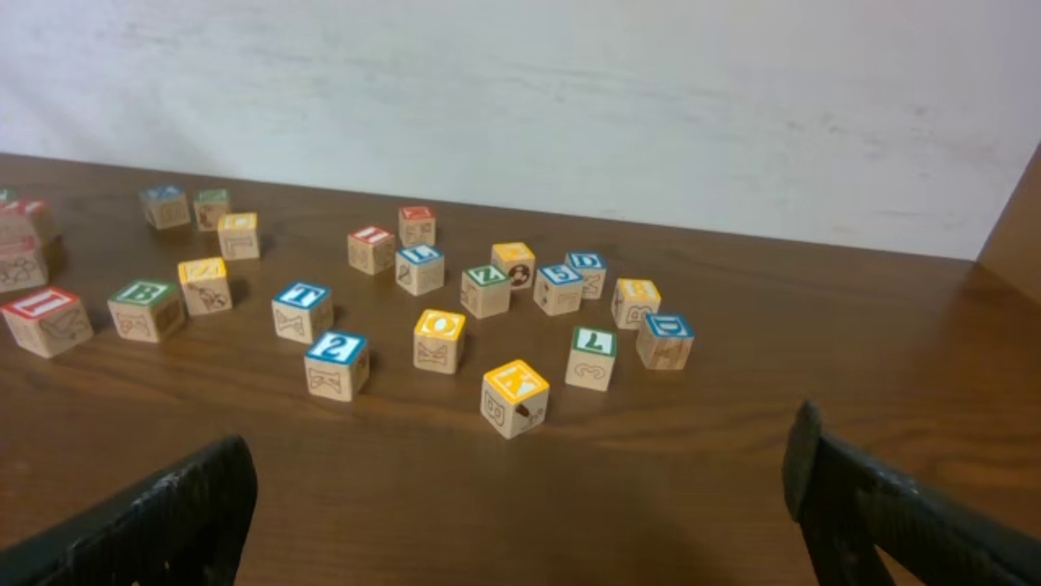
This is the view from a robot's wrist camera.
### Which way would a fan aimed from the big red-framed cube at (x=370, y=243) at the block at (x=49, y=323) push the air, left or right as seen by the camera?
left

### Split the photo with one vertical cut so the big red-framed cube at (x=370, y=243) and the block at (x=49, y=323) land in different parts: is the big red-framed cube at (x=370, y=243) in the right or left part?
right

